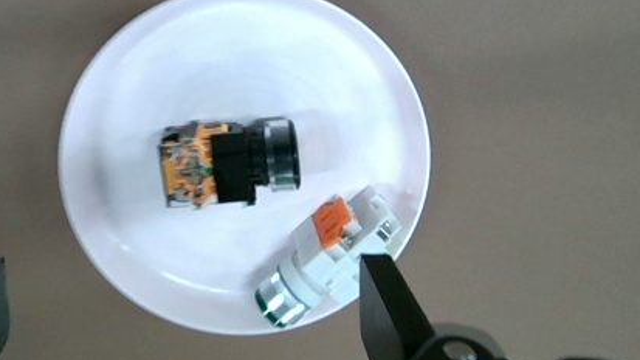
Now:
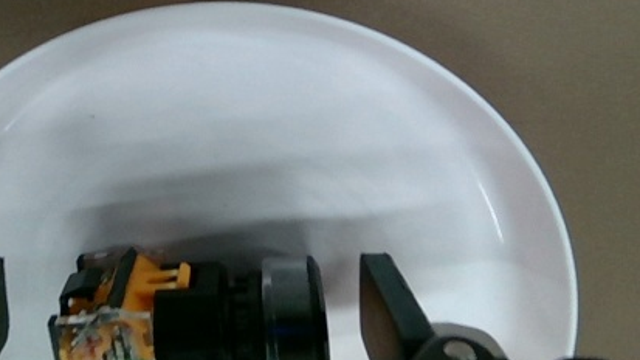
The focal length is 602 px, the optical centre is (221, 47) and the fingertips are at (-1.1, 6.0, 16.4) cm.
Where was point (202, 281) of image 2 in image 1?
[234, 129]
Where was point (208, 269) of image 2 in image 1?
[236, 126]
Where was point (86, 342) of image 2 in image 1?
[176, 158]
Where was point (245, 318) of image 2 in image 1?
[256, 145]
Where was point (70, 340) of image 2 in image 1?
[168, 157]
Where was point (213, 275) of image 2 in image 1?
[239, 128]
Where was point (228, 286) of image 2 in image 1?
[247, 134]
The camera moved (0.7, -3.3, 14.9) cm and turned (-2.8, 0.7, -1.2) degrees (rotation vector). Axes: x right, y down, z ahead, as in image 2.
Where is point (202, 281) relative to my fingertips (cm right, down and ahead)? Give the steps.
Same point in image 1: (234, 129)
Lens distortion: small
With the camera's turn undone = (234, 129) rotated by (2.8, -0.7, 1.2) degrees = (225, 99)
Shift in y = 99 - 281 = -182 px
Pixels from centre = 99 - 47 = 52 px
Depth = (focal length · move down - pixels from centre · move ahead) / shift = (602 · (-3.3) - 52 · 14.9) / (-182) = (-1986.6 - 774.8) / (-182) = -2761.4 / (-182) = 15.2 cm
Right of the camera = (x - centre x) · depth / focal length = (202 - 221) · 15.2 / 602 = -0.5 cm
Down from the camera = (y - centre y) · depth / focal length = (281 - 47) · 15.2 / 602 = 5.9 cm
Offset = (right, down, depth) - fingertips = (-0.5, 5.9, 15.2) - (-1.1, 6.0, 16.4) = (0.6, -0.1, -1.2) cm
Would closing now pinch that exact spot? yes
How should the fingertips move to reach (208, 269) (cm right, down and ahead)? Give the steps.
Same point in image 1: (236, 126)
Lens distortion: small
With the camera's turn undone = (236, 126) rotated by (2.8, -0.7, 1.2) degrees = (227, 96)
Shift in y = 96 - 269 = -173 px
Pixels from centre = 96 - 47 = 49 px
Depth = (focal length · move down - pixels from centre · move ahead) / shift = (602 · (-3.3) - 49 · 14.9) / (-173) = (-1986.6 - 730.1) / (-173) = -2716.7 / (-173) = 15.7 cm
Right of the camera = (x - centre x) · depth / focal length = (208 - 221) · 15.7 / 602 = -0.3 cm
Down from the camera = (y - centre y) · depth / focal length = (269 - 47) · 15.7 / 602 = 5.8 cm
Offset = (right, down, depth) - fingertips = (-0.3, 5.8, 15.7) - (-1.1, 6.0, 16.4) = (0.8, -0.2, -0.7) cm
Would closing now pinch that exact spot? yes
